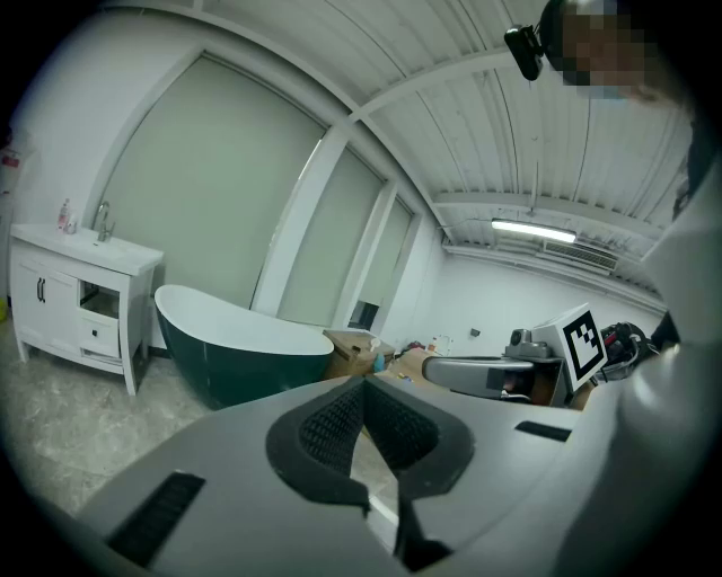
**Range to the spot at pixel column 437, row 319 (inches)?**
137.7 in

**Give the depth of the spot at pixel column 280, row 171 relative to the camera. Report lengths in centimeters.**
127.2 cm

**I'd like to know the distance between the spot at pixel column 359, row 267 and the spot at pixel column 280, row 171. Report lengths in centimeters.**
133.5 cm

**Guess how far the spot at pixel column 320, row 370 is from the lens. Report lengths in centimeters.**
120.1 cm

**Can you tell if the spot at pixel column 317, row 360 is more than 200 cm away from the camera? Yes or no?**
no

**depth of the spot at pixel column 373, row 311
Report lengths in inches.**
111.7 in

